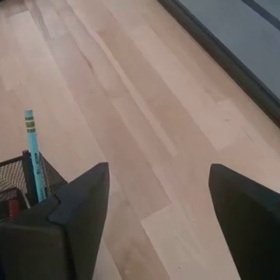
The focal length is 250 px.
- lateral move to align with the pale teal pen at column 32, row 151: Left: 110 mm
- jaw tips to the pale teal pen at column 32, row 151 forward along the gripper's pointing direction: 126 mm
